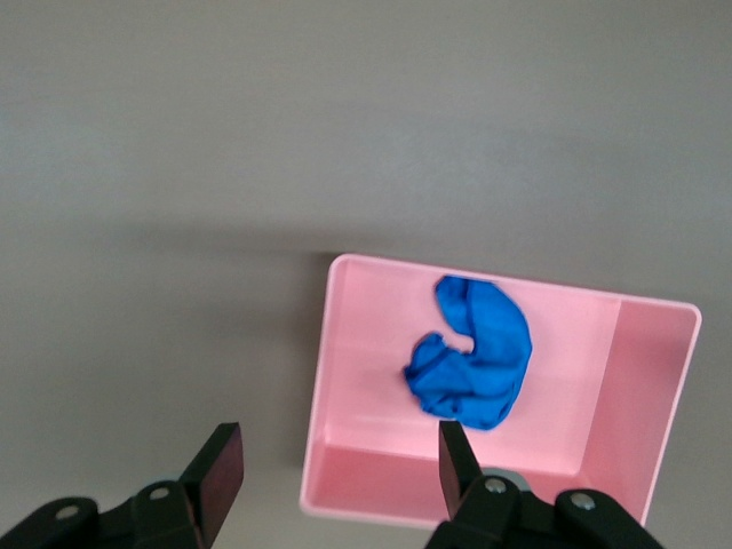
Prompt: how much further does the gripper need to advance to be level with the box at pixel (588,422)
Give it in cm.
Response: About 32.3 centimetres.

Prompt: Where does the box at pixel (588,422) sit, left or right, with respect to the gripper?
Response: Right.

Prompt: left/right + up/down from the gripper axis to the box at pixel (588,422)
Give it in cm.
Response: Right 26.6 centimetres and down 14.7 centimetres.

